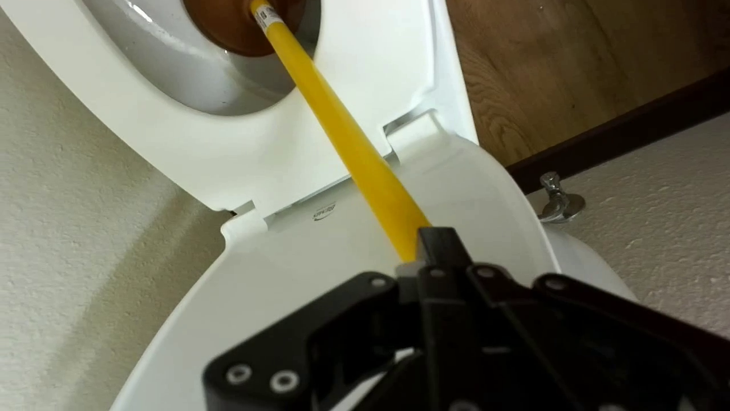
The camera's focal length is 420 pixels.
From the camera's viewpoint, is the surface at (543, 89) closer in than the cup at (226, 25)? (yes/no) No
